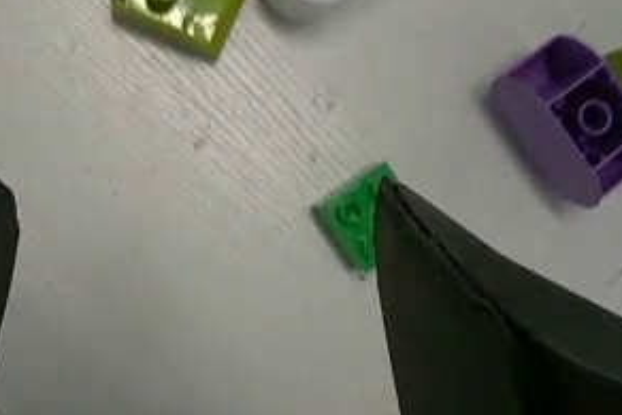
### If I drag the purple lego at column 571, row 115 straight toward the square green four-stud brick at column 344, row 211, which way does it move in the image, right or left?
left

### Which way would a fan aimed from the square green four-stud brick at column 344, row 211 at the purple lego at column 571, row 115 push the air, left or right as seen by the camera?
right

